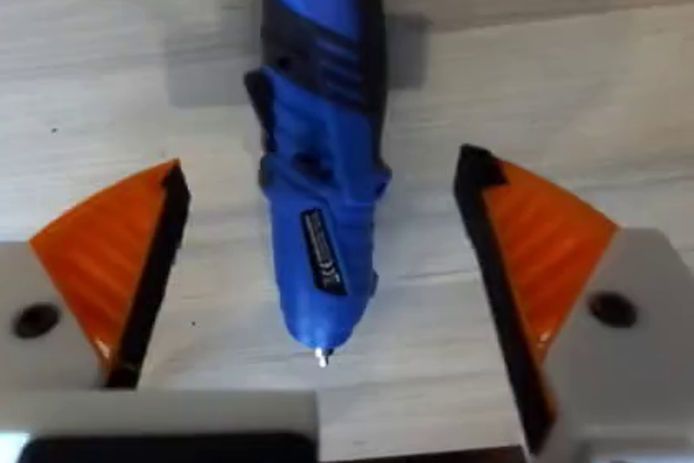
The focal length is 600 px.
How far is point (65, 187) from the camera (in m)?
0.292
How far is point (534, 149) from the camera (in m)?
0.303
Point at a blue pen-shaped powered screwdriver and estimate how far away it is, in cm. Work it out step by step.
Location: (317, 177)
Edges: (263, 136), (381, 132)
Span in pixels = √((381 - 263)² + (136 - 132)²) = 118 px
Physical span ≈ 4.8 cm
Distance from the camera = focal length × physical span / span in pixels = 600 × 4.8 / 118 = 24.4 cm
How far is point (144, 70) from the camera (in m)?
0.267
